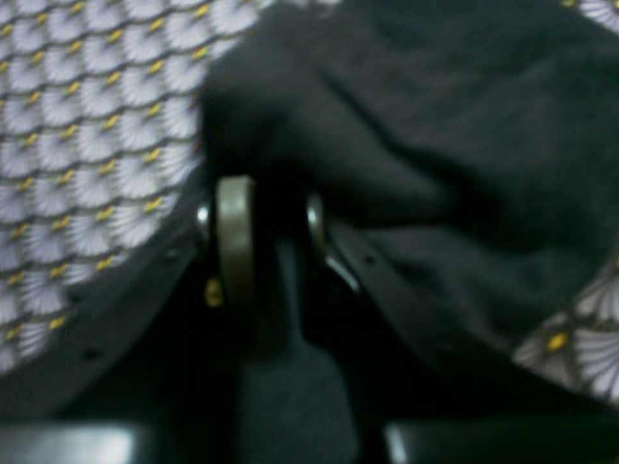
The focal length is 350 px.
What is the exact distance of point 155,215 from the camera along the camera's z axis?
17.7 centimetres

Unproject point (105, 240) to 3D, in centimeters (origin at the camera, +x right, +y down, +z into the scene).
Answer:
(-10.9, 0.5, 17.8)

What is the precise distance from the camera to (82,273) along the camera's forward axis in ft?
0.582

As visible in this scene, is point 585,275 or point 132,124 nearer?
point 585,275

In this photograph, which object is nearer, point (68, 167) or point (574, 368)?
point (574, 368)

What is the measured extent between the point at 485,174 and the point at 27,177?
0.771ft

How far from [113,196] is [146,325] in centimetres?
14.8

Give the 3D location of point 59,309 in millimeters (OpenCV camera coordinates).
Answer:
(-133, 42, 175)

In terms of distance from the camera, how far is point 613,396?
13.3 cm

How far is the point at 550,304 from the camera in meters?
0.119

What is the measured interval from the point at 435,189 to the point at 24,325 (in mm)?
214

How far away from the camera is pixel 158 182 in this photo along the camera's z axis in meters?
0.179

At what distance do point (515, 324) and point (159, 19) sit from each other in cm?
22.6

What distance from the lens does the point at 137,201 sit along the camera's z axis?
0.180 metres

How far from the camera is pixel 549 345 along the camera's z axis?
13.7cm

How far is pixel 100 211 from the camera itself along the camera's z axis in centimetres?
18.2

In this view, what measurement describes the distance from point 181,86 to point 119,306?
153 mm

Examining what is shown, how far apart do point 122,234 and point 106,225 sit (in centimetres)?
1.2

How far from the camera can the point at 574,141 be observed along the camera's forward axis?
0.415 feet

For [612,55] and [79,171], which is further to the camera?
[79,171]

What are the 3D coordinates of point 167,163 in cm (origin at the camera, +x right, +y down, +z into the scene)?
(-7.5, -3.6, 17.9)
